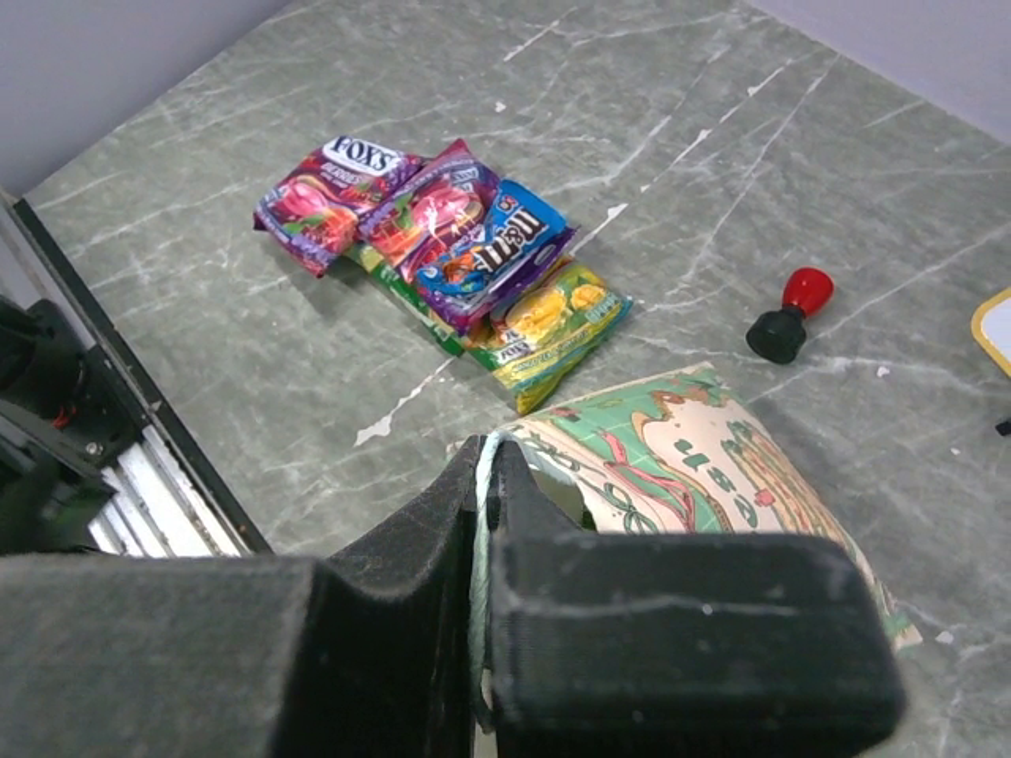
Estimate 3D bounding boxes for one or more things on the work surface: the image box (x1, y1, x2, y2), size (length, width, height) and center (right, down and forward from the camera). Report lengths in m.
- yellow snack bag: [464, 257, 630, 415]; [0.123, 0.075, 0.038]; [0.036, -0.039, 0.516] m

